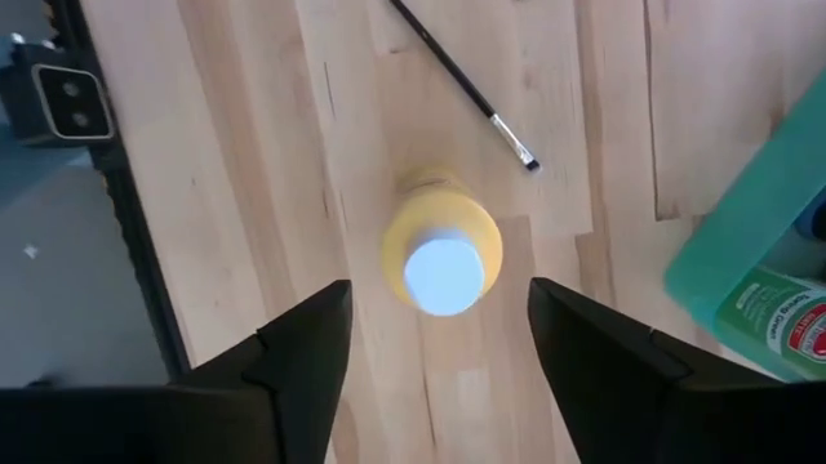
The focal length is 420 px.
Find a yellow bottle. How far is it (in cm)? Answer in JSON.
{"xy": [443, 263], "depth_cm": 13.5}
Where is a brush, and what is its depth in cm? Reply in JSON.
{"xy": [465, 83], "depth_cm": 27.3}
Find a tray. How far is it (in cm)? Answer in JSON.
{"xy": [740, 235], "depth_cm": 25.2}
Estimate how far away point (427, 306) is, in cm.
13.8
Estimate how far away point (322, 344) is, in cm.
7.9
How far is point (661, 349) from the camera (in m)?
0.07
